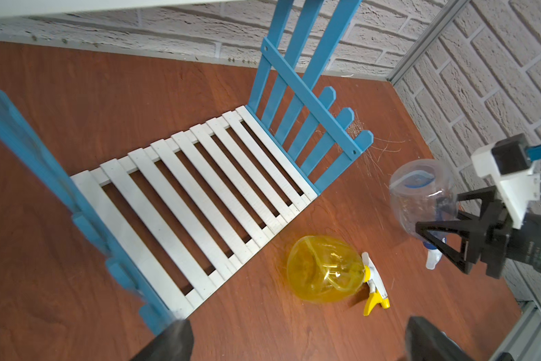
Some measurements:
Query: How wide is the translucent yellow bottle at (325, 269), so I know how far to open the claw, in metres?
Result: 0.112 m
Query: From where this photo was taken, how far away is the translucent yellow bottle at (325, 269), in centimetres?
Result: 29.9 cm
